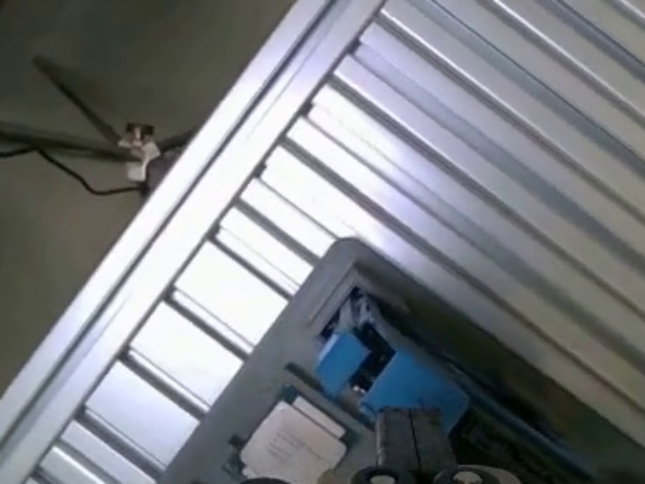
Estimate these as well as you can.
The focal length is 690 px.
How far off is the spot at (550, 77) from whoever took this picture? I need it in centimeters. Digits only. 34.1
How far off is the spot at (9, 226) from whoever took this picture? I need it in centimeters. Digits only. 122.2
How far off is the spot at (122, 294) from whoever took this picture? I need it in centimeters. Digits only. 36.1
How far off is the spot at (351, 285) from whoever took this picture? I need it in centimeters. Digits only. 30.9
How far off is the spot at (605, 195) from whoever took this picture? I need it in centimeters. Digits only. 34.2
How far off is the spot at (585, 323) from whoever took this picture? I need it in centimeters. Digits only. 34.6
